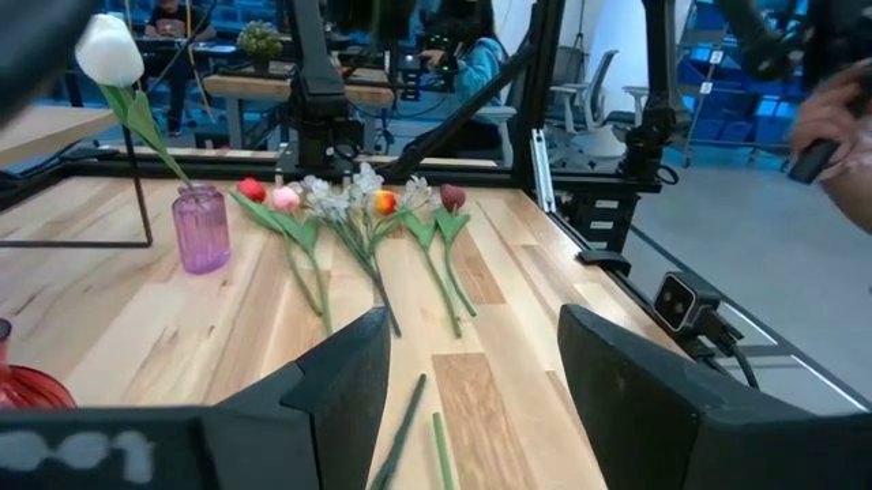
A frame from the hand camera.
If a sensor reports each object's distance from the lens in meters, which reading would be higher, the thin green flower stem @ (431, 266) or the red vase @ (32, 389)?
the thin green flower stem

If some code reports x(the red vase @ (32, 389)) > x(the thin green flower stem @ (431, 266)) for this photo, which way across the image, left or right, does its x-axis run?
left

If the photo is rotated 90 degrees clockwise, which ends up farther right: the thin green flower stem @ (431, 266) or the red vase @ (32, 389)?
the thin green flower stem

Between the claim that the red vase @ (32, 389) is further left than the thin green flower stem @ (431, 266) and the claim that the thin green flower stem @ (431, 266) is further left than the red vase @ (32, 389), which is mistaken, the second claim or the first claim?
the second claim

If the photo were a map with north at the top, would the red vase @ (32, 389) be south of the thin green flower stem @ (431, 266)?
yes

